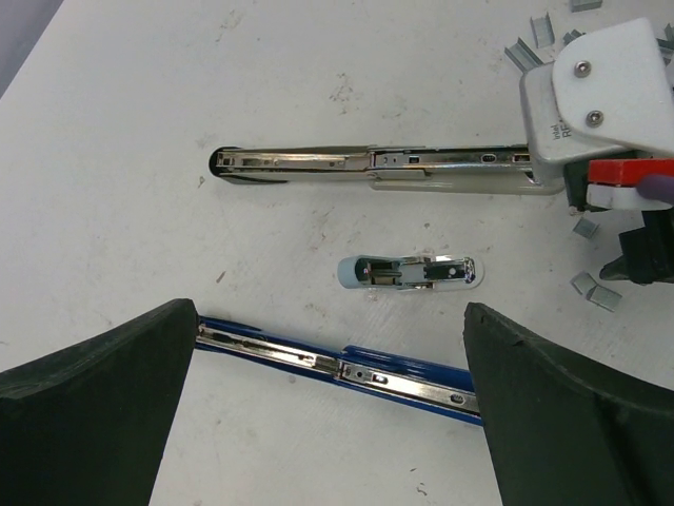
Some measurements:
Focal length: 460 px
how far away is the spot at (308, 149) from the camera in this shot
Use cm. Approximately 37.1 centimeters
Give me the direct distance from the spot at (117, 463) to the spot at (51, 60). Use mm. Approximately 547 millimeters
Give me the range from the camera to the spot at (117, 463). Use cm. Approximately 9.9 centimeters
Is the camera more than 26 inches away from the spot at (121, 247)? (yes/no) No
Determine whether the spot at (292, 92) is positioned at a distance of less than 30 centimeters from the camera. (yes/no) No
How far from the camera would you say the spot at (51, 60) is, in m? Approximately 0.502 meters
